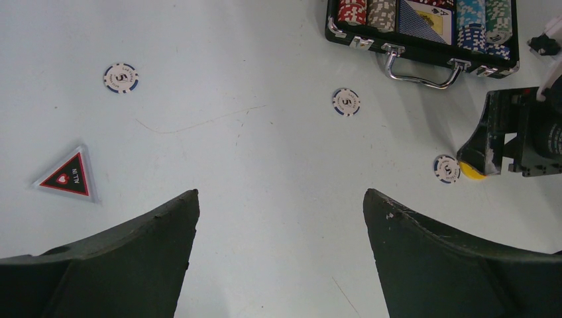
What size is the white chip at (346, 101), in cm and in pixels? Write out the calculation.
True size ≈ 4.1 cm
Opposite edges: (346, 88), (346, 116)
Size in pixels = 116 - 88 = 28 px
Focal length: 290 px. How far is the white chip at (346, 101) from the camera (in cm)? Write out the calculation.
Distance from the camera = focal length · true size / size in pixels = 290 · 4.1 / 28 = 42.5 cm
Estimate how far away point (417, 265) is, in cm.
9.0
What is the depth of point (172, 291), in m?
0.113
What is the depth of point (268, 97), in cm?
38.6
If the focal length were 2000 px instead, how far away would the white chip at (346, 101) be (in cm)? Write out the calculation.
Distance from the camera = focal length · true size / size in pixels = 2000 · 4.1 / 28 = 292.9 cm
